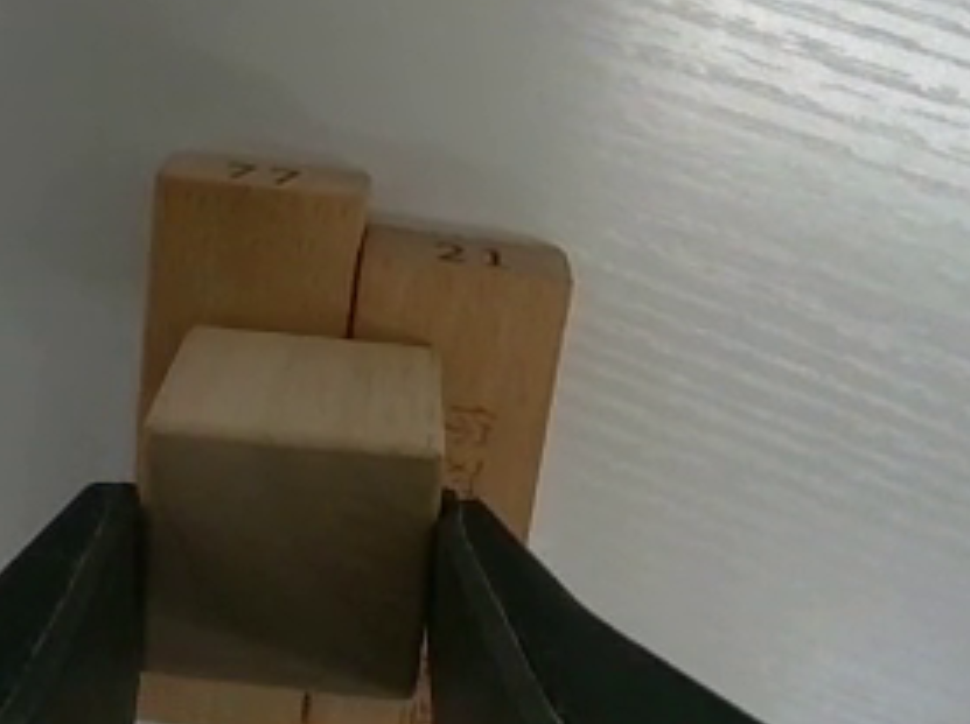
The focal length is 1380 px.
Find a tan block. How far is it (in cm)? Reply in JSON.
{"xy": [288, 445], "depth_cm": 13.3}
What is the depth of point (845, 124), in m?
0.161
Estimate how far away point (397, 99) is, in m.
0.166
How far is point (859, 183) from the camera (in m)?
0.163
